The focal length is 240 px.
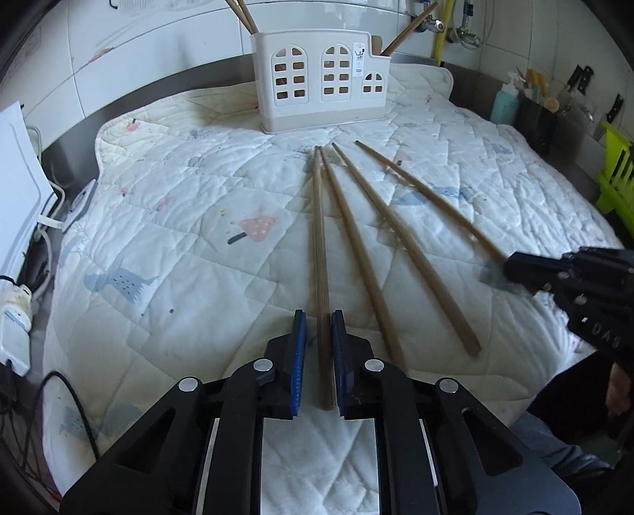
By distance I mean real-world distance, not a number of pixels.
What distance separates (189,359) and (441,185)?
0.25 meters

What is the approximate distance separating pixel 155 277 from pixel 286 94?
0.26 meters

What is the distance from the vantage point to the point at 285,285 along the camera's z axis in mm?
142

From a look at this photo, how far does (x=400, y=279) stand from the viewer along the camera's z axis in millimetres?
144

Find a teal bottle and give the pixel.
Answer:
(505, 103)

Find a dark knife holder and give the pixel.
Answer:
(539,119)

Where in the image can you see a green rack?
(618, 174)

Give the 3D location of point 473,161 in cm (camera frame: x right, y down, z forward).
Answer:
(19.7, -12.1, 25.0)

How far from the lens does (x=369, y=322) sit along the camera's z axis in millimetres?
126

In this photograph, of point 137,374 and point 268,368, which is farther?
point 137,374

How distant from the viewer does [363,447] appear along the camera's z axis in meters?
0.08

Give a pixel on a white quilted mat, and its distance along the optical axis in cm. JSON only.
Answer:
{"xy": [178, 222], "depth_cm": 18.0}

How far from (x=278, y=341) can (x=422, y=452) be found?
7.3 cm

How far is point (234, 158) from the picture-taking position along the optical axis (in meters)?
0.24

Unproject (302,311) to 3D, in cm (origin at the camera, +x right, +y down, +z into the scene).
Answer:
(-0.9, 2.9, 12.4)

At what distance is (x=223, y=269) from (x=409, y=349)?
12.1cm

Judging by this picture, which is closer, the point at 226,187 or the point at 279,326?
the point at 279,326

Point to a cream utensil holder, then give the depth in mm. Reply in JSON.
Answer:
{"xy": [321, 87], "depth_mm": 262}

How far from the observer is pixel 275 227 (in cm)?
17.3

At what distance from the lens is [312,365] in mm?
112

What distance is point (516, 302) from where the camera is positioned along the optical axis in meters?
0.13

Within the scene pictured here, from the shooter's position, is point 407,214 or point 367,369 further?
point 407,214
